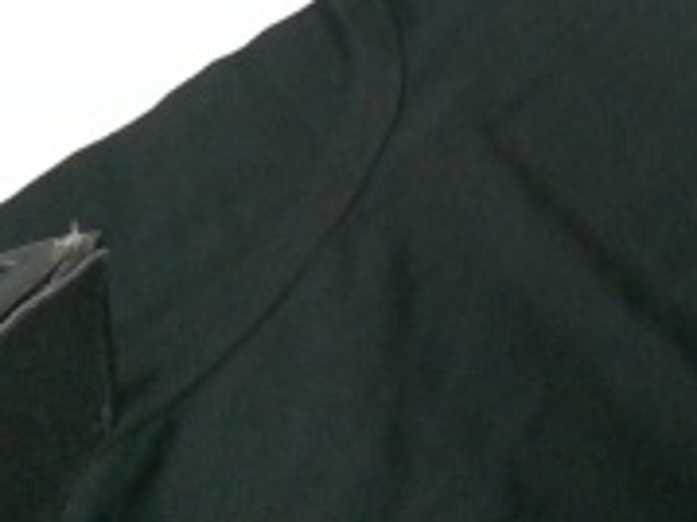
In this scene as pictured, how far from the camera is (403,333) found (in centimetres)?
23.4

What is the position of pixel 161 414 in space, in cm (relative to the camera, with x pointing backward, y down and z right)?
(-24.4, 4.2, -5.1)

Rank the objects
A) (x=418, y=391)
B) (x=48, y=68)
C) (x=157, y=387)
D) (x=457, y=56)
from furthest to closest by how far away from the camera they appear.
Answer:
(x=48, y=68), (x=457, y=56), (x=157, y=387), (x=418, y=391)

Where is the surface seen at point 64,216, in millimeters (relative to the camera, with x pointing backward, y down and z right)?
(-292, -16, -93)

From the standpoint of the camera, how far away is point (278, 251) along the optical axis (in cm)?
25.9

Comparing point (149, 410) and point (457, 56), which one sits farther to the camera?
point (457, 56)

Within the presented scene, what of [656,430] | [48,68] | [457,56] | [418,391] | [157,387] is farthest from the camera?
[48,68]

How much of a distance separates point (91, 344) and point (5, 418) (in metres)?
0.015

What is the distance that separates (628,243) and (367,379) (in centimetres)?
8.0

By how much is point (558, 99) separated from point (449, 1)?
0.061 meters

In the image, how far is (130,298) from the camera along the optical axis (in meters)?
0.267

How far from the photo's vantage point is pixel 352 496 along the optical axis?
8.51 inches

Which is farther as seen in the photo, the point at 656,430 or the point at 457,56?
the point at 457,56

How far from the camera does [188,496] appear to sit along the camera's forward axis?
0.230 metres

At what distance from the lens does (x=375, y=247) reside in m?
0.250

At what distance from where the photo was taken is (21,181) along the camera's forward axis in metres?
0.308

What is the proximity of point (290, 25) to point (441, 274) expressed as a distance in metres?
0.123

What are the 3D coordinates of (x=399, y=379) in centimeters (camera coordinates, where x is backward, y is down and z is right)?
(-22.7, 3.1, 1.4)

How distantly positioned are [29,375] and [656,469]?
0.525ft

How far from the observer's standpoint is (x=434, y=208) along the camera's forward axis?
251mm

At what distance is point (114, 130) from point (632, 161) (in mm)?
178

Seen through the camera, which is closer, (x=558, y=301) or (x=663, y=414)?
(x=663, y=414)

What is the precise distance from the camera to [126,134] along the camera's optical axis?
0.303 m
